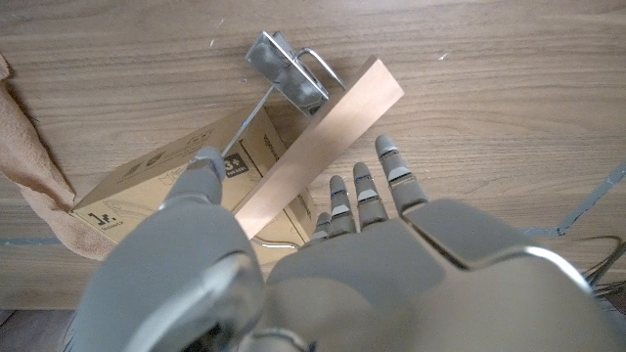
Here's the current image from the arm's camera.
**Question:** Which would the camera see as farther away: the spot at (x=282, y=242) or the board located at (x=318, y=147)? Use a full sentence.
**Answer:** In terms of distance to the camera, between the spot at (x=282, y=242) and the board located at (x=318, y=147) the larger belongs to the spot at (x=282, y=242).

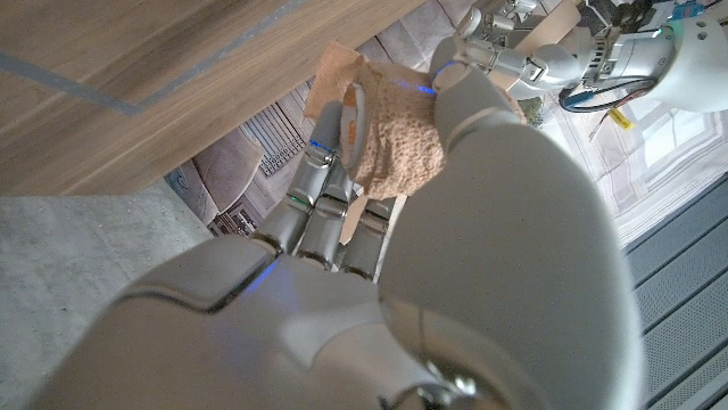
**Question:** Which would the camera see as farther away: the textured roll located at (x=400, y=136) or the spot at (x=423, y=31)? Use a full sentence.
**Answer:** In terms of distance to the camera, between the textured roll located at (x=400, y=136) and the spot at (x=423, y=31) the larger belongs to the spot at (x=423, y=31).

